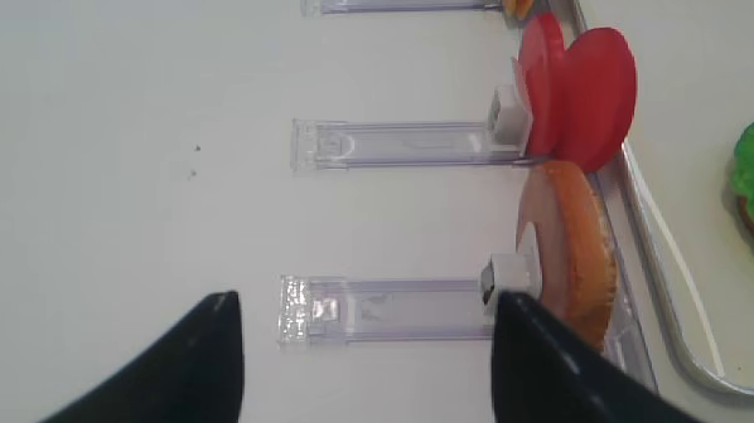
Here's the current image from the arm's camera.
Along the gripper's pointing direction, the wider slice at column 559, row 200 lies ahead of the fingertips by 0.136 m.
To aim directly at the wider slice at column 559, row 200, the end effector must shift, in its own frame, down.
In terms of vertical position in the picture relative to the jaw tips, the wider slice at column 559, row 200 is further up.
